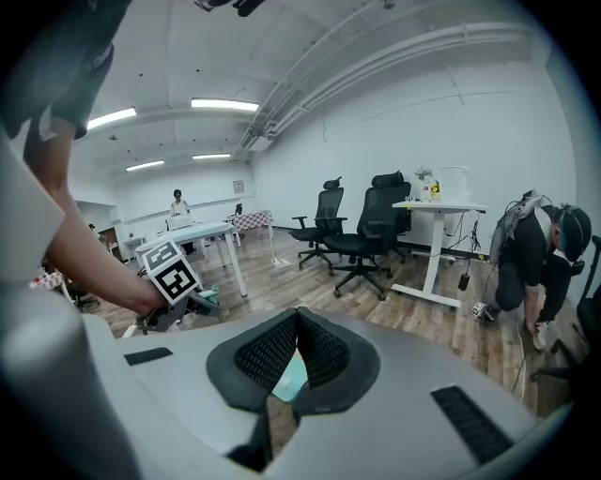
**closer one? the point at (180, 184) / the point at (370, 121)**
the point at (370, 121)

**How far away from the viewer does the point at (279, 233) sit?**
13.7ft

**How much distance separates the camera from the point at (346, 262)?**
6.0ft

**What's the distance to the point at (386, 172) from the camera position?**
6.2ft

**How much is the distance from the point at (352, 240) to the point at (386, 172)?**
5.1ft

